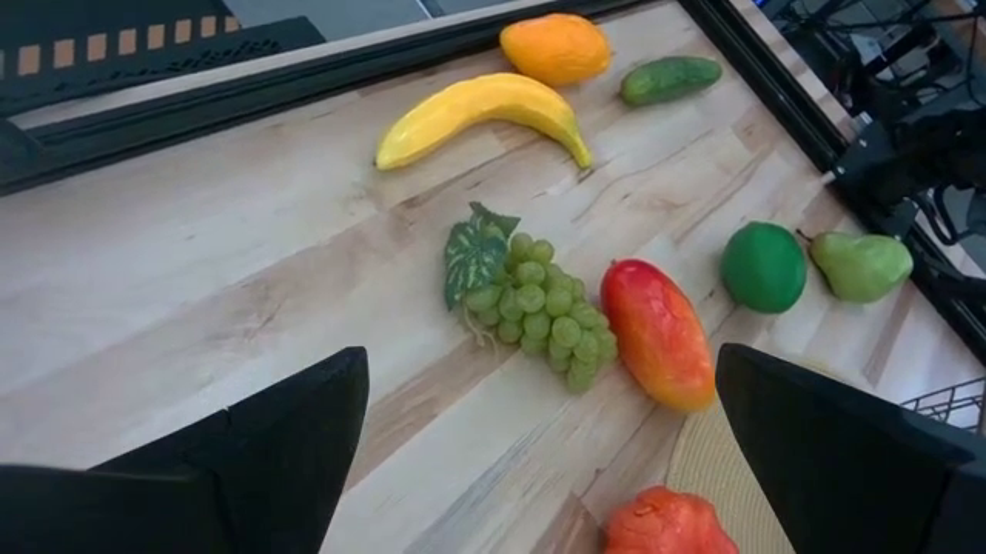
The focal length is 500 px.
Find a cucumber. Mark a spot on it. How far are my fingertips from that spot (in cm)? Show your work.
Where the fingertips would meet: at (543, 370), depth ~ 11.0 cm
Cucumber: at (666, 79), depth ~ 50.9 cm
Forward = object depth - fingertip depth = 50.9 - 11.0 = 39.9 cm
Right of the fingertips ~ 16.3 cm
Down from the fingertips ~ -22.8 cm
Distance = sqrt(forward**2 + right**2 + down**2) = sqrt(39.9**2 + 16.3**2 + (-22.8)**2) = 48.8 cm
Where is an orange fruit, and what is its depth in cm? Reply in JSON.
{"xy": [556, 46], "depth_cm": 43.4}
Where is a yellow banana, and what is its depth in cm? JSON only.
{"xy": [509, 97], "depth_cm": 39.9}
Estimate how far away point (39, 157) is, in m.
0.247
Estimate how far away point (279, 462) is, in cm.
7.2
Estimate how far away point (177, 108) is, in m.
0.298
